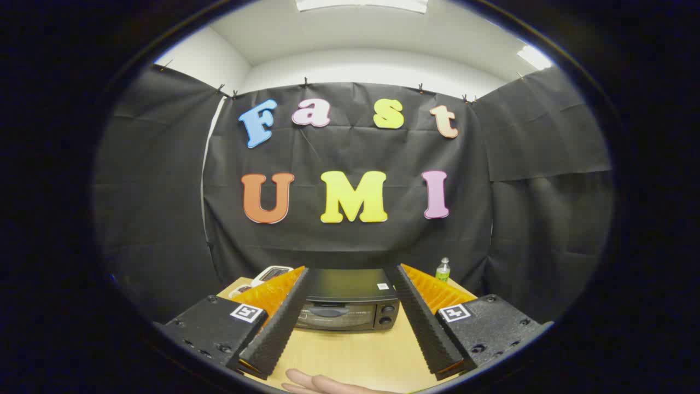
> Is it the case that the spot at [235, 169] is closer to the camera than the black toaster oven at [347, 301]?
No
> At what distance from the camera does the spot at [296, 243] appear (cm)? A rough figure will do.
Approx. 87 cm
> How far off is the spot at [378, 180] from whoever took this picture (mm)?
Approx. 950 mm
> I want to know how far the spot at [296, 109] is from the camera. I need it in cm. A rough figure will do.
Approx. 95 cm
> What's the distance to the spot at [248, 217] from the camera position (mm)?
Approx. 854 mm
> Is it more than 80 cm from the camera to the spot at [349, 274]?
No
